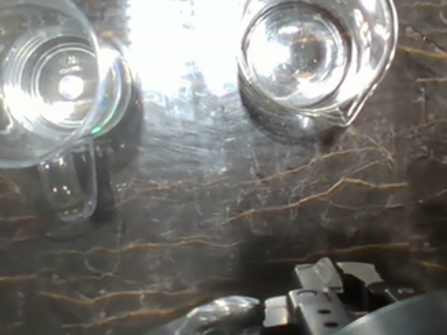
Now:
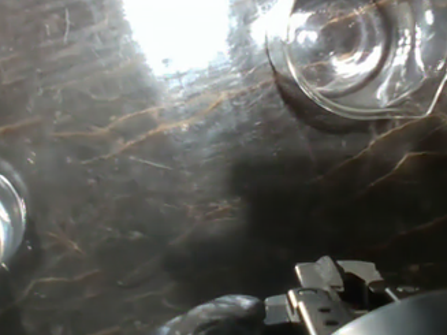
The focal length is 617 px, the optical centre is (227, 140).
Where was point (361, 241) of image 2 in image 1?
[283, 250]
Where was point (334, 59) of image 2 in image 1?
[298, 75]
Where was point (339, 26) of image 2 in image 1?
[307, 46]
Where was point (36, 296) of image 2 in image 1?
out of view
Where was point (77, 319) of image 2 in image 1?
[3, 258]
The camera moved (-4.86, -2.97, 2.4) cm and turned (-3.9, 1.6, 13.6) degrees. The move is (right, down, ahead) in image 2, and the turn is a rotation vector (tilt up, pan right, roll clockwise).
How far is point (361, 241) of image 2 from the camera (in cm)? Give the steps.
Match in image 1: (283, 250)
Lens distortion: small
Corrected for the turn = (283, 250) rotated by (3.9, -1.6, -13.6) degrees = (284, 193)
Parallax in x = 284 - 361 = -77 px
Pixels from centre = 284 - 227 = 57 px
Depth = (focal length × move right - pixels from centre × move ahead) / parallax = (617 × (-4.86) - 57 × 2.4) / (-77) = (-2998.62 - 136.8) / (-77) = -3135.42 / (-77) = 40.7 cm
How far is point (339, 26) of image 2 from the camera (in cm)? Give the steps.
Match in image 1: (307, 46)
Lens distortion: small
Corrected for the turn = (307, 46) rotated by (3.9, -1.6, -13.6) degrees = (261, -11)
Parallax in x = 261 - 339 = -78 px
Pixels from centre = 261 - 227 = 34 px
Depth = (focal length × move right - pixels from centre × move ahead) / parallax = (617 × (-4.86) - 34 × 2.4) / (-78) = (-2998.62 - 81.6) / (-78) = -3080.22 / (-78) = 39.5 cm
